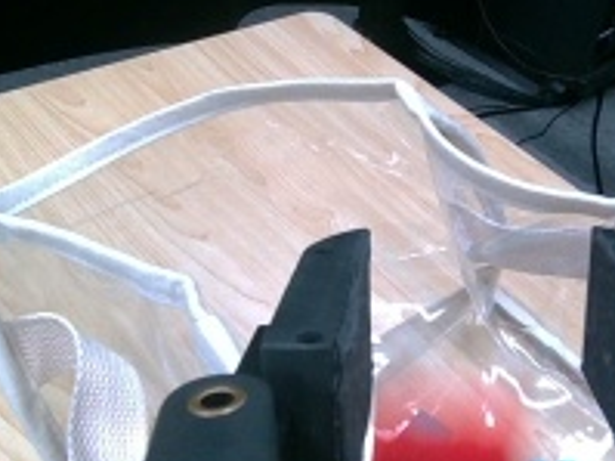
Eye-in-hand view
Q1. Could you estimate how far the point at [360, 174] is from the camera?
A1. 47.3 cm

Q2. Could you estimate how far the point at [183, 211] is from the camera?
A2. 44.2 cm

Q3. Could you estimate how far the point at [394, 177] is from the camera?
A3. 47.3 cm

Q4. Could you estimate how far the point at [455, 379] is from the camera?
A4. 35.4 cm

Q5. Could you estimate how far the point at [434, 409] is from the camera?
A5. 34.0 cm

Q6. Could you estimate how far the point at [183, 221] is from the camera?
A6. 43.7 cm

